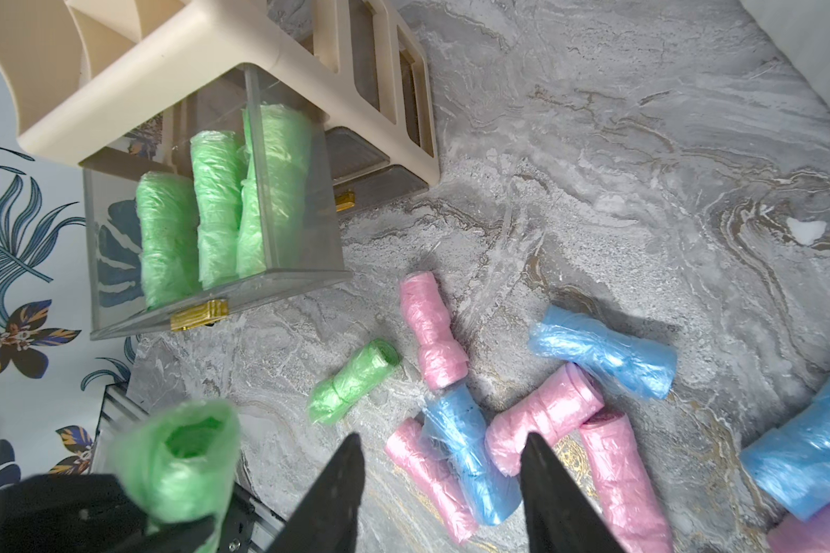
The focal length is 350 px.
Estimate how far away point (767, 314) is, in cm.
25.6
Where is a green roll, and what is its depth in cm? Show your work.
Pixel: (374, 361)
Endpoints: (310, 418), (392, 345)
Size in the image = sqrt((392 - 310)^2 + (418 - 345)^2) = 110 px
Real size ≈ 11.0 cm
Depth = focal length * real size / size in the image = 350 * 11.0 / 110 = 35.0 cm
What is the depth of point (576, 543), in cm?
6.1
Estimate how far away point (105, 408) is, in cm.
60.3
